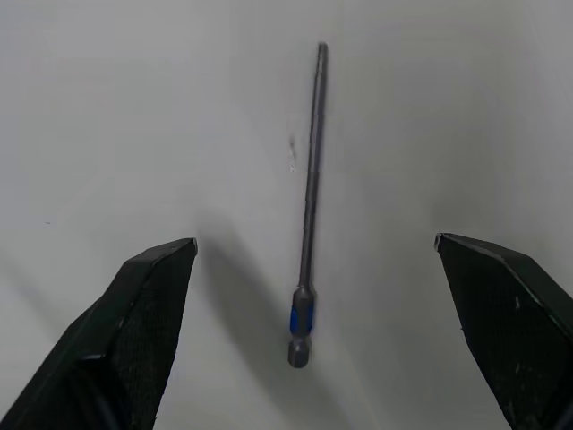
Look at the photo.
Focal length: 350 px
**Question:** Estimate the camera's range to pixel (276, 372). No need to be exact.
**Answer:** Estimated at 5 inches.

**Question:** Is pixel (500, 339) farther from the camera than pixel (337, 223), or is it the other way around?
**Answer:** Farther: pixel (337, 223)

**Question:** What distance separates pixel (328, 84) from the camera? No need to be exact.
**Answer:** 4 inches, roughly.

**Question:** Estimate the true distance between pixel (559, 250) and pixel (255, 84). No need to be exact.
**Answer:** That's roughly 4 inches.

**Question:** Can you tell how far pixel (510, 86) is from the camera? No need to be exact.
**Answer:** That's 4 inches.

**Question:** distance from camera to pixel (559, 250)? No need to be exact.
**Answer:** Maybe 4 inches.

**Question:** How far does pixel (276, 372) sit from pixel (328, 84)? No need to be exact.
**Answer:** Straight line: 4 inches.

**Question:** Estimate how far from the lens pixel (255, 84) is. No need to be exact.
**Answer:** Depth: 4 inches.

